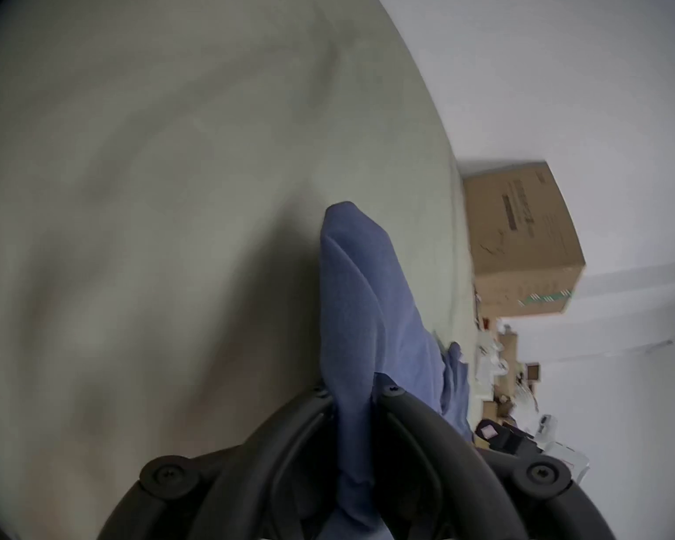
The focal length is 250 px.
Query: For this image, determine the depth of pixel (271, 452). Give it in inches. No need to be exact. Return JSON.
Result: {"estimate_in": 2}
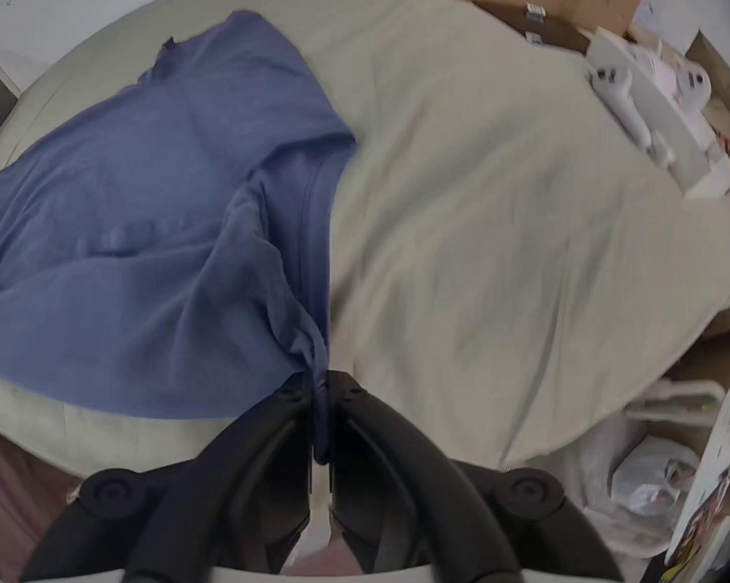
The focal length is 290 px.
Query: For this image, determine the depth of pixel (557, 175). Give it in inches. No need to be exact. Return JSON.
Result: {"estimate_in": 8}
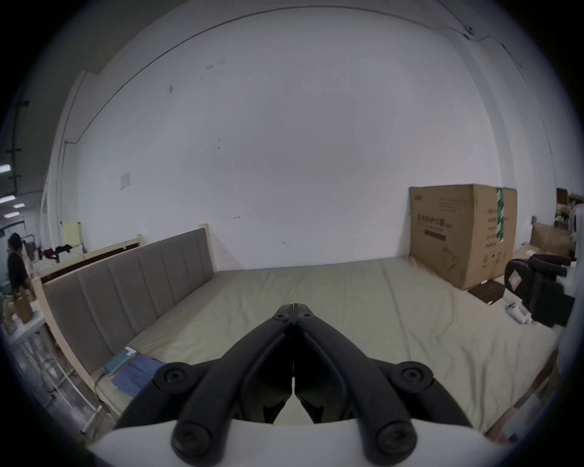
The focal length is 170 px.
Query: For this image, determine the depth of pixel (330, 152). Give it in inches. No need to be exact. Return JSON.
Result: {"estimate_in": 41}
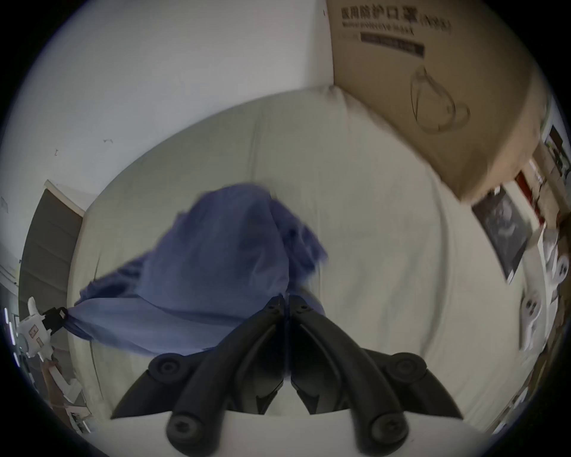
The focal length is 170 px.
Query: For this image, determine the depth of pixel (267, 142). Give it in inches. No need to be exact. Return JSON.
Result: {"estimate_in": 11}
